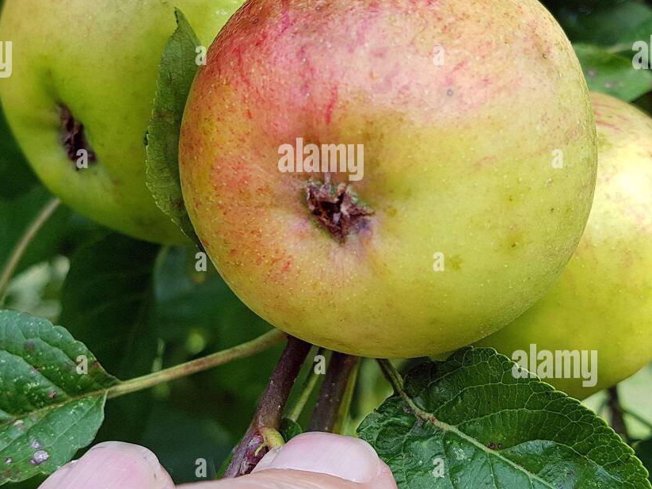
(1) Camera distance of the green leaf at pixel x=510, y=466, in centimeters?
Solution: 25.1cm
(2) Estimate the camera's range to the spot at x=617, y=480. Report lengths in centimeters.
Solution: 24.3cm
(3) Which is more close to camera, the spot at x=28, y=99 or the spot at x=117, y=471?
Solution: the spot at x=117, y=471
